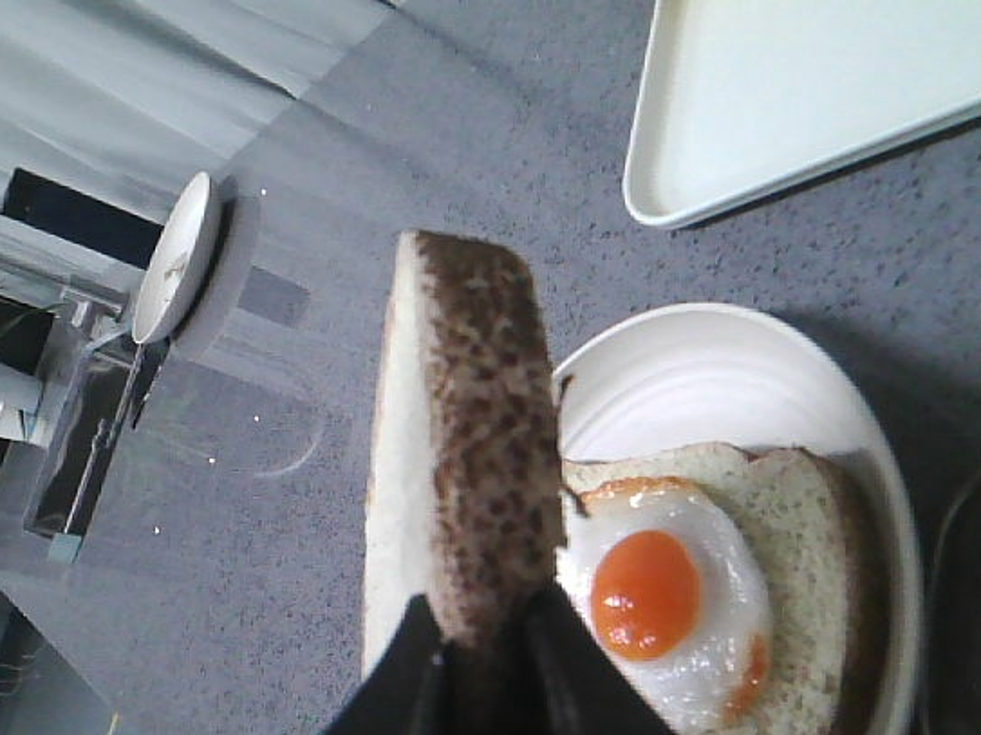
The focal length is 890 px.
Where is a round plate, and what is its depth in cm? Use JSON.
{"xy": [188, 257], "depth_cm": 97.8}
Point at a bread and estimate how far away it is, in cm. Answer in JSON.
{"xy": [799, 513], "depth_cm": 22.4}
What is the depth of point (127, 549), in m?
0.866
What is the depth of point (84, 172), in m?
1.255
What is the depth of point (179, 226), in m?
1.092
